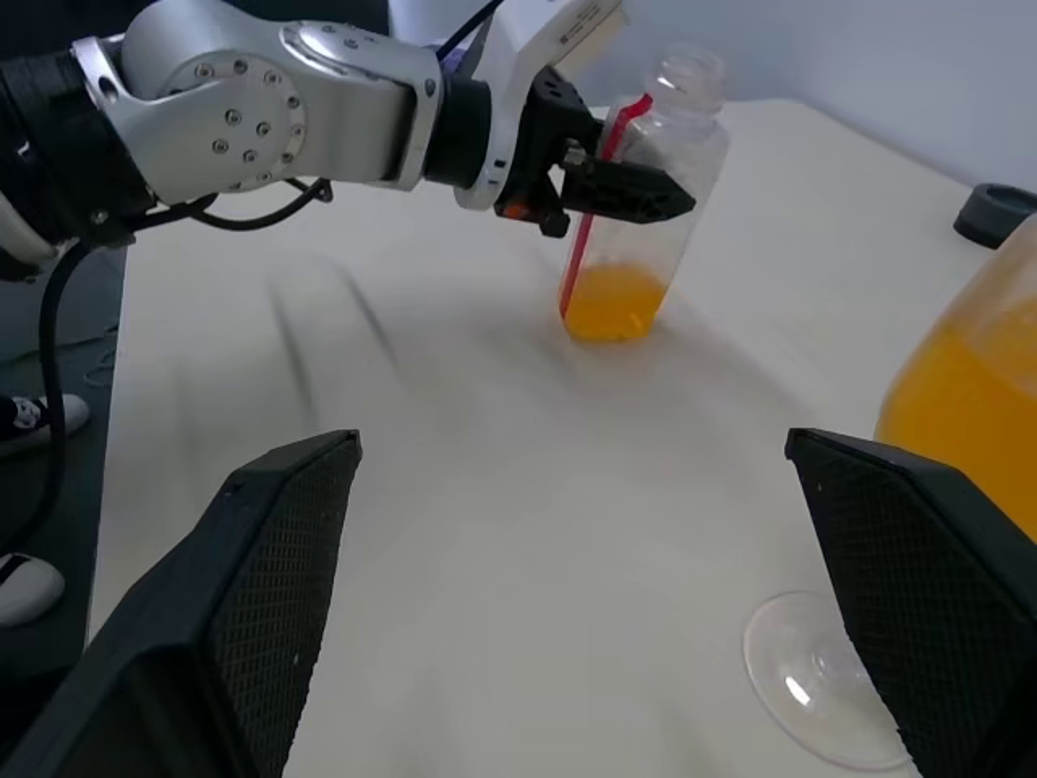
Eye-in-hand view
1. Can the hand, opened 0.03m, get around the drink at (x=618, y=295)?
nope
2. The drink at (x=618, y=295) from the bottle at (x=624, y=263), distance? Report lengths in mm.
21mm
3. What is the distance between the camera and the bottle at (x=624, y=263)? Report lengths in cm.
33.6cm
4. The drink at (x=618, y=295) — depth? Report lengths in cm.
35.1cm
